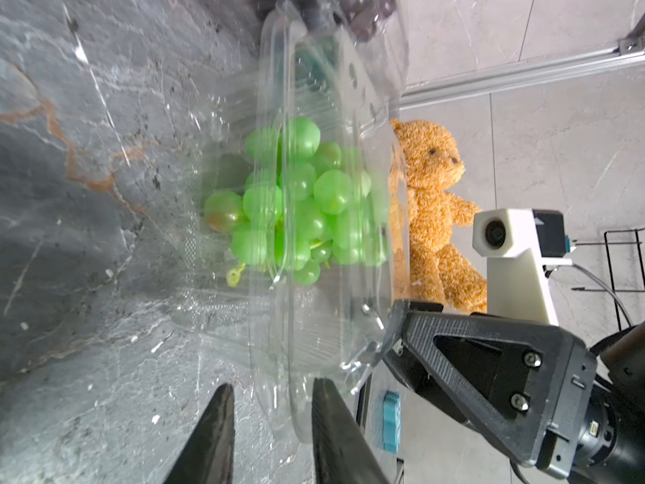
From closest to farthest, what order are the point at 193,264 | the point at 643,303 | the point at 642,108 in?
the point at 193,264 < the point at 643,303 < the point at 642,108

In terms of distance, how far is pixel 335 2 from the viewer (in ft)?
0.545

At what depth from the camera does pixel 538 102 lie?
0.693 metres

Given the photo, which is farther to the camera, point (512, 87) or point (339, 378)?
point (512, 87)

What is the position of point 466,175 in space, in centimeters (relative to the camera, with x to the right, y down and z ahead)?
(29.2, -13.2, 71.9)

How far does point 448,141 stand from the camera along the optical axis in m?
0.526

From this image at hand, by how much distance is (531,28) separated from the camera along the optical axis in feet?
1.968

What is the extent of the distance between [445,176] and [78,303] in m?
0.501

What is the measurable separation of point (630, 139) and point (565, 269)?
0.238m

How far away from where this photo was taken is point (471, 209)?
588 mm

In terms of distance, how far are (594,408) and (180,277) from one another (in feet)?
0.812

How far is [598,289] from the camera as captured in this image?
0.616m

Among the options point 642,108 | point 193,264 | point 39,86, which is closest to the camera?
point 39,86

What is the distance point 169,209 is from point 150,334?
1.84 inches

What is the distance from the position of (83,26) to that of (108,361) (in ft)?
0.342

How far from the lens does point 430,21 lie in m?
0.574

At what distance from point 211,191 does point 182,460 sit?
11.0cm

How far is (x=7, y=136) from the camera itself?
0.073m

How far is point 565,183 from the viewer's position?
2.160 ft

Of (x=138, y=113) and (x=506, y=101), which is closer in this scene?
(x=138, y=113)

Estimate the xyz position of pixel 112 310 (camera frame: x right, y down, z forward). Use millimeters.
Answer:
(-72, 22, 102)

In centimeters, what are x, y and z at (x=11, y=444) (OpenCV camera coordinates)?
(-8.2, 5.1, 7.6)
